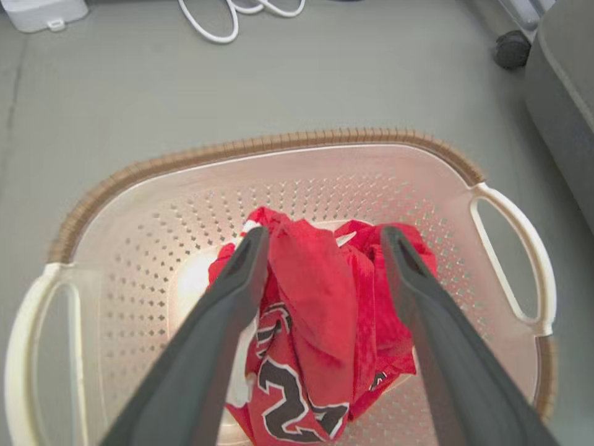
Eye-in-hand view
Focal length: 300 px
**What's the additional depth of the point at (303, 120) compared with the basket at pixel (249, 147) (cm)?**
19.9 cm.

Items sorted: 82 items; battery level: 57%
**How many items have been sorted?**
82 items

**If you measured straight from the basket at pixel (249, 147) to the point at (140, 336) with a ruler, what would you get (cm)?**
18.1 cm.

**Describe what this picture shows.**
A gripper's two dark fingers reach over a light perforated laundry basket on a grey floor, with a red garment bearing black and white markings inside it.

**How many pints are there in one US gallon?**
8 pints

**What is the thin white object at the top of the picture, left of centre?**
It is a white cable that loops across the floor.

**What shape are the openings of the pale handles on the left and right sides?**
The handle openings are elongated and rounded, like long ovals.

